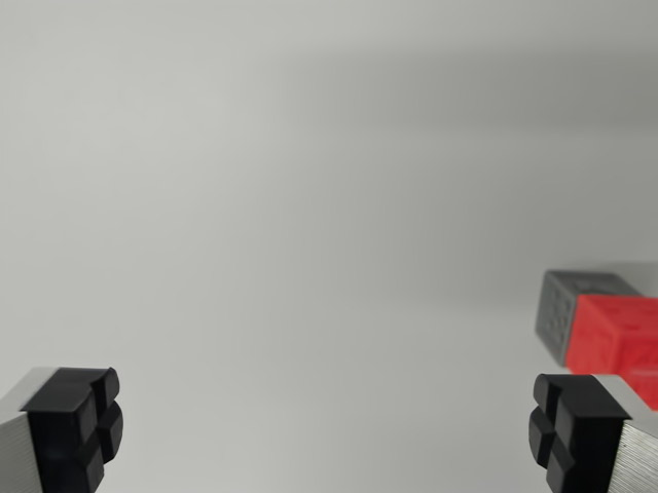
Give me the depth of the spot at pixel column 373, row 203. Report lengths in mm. Approximately 393 millimeters.
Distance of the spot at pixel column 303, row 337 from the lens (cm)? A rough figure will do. Approximately 43 centimeters.
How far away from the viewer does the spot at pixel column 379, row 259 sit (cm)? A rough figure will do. Approximately 41 centimeters.
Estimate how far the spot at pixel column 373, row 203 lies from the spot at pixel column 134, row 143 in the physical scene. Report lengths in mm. Approximately 181 millimeters.
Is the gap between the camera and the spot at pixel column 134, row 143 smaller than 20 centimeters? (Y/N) N.
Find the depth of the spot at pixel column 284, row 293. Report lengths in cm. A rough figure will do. Approximately 42 centimeters.
